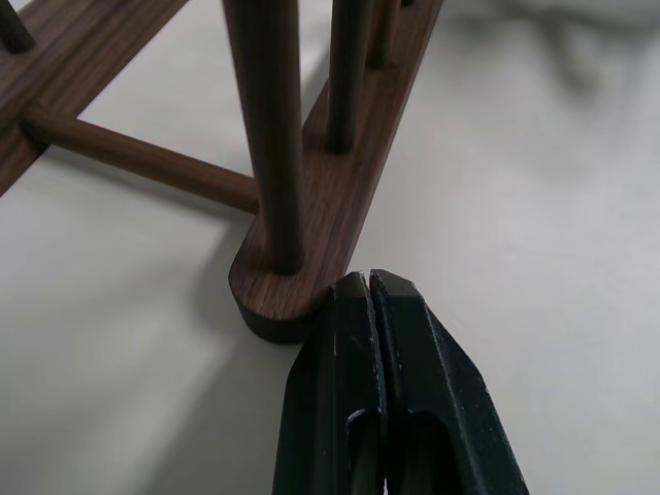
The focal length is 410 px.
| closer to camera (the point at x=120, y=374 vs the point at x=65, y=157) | the point at x=120, y=374 |
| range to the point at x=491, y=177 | 13.2cm |
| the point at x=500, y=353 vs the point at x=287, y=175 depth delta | 3.6cm |
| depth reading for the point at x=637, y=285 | 11.8cm |
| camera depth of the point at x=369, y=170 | 11.1cm |
